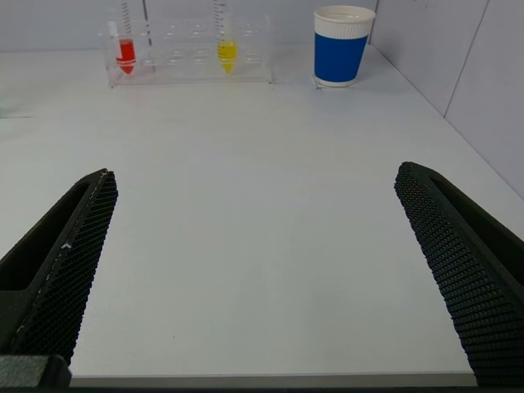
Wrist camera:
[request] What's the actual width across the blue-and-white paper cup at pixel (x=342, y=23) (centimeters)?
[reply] 6.2 cm
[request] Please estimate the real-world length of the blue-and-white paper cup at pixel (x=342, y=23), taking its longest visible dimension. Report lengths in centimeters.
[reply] 10.8 cm
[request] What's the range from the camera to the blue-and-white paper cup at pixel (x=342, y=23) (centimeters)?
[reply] 44.6 cm
